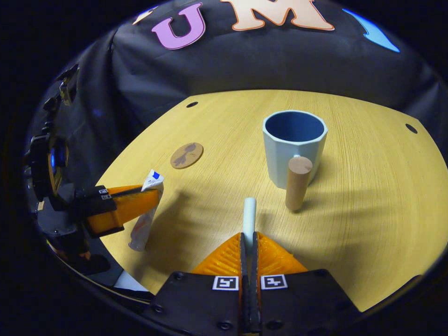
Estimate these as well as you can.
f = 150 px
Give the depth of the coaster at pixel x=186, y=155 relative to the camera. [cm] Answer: Approximately 33.8cm.
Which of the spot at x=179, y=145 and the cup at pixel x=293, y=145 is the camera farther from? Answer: Farther: the spot at x=179, y=145
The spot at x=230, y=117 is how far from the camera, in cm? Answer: It's about 41.6cm away.
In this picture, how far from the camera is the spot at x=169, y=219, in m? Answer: Roughly 0.233m from the viewpoint.
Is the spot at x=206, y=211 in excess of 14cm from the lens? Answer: Yes.
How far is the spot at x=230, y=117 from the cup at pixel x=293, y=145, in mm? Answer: My estimate is 318mm.
